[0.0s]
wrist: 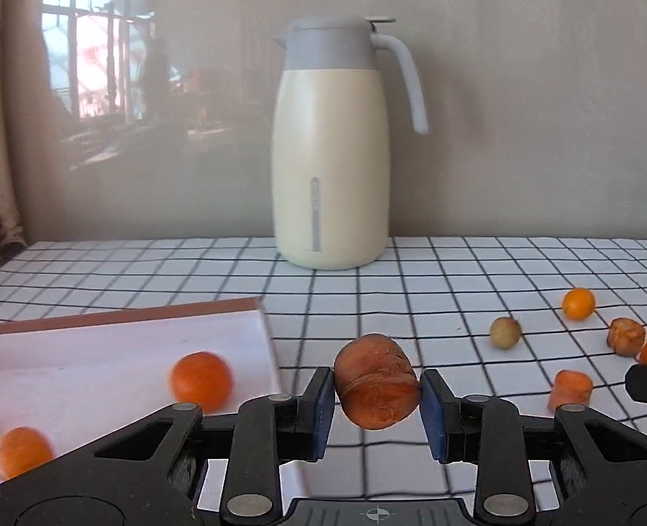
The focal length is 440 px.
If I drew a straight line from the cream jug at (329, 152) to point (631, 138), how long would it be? The distance is about 46.0 centimeters.
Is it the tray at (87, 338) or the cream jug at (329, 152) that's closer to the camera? The tray sits closer.
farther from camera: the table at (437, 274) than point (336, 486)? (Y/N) Y
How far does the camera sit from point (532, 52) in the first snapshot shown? Depth: 49.0 centimeters.
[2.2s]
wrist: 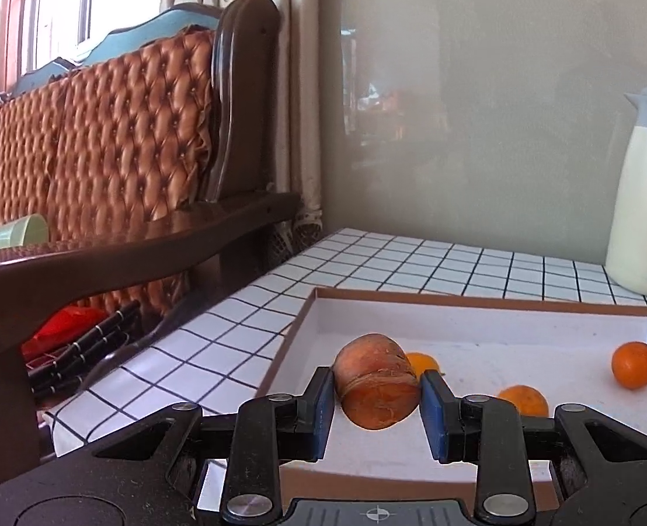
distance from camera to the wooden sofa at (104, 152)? 72.2 centimeters, roughly.
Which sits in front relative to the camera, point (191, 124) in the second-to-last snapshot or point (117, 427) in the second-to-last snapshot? Pretty sure it's point (117, 427) in the second-to-last snapshot.
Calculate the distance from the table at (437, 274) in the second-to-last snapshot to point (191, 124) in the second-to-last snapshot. Roughly 38.2 centimeters in a straight line.
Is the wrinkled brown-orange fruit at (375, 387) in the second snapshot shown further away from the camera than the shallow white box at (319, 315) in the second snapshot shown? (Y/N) N
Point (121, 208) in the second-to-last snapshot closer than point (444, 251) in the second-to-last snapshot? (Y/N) N
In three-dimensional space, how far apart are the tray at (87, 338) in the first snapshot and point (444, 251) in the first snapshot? About 40.2 centimeters, straight-line.
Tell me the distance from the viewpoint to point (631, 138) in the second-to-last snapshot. 51.3 centimeters or so.
